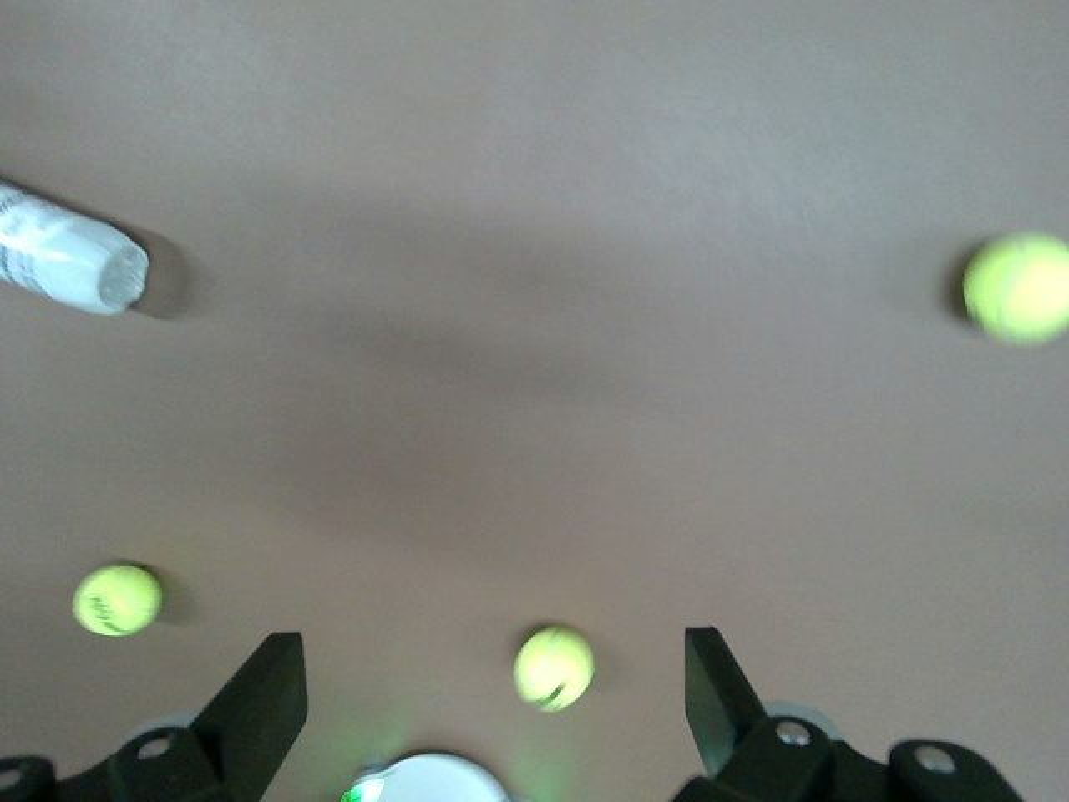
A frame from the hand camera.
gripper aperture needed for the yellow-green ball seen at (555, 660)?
0.077 m, roughly.

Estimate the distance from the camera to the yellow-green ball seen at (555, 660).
About 0.585 m.

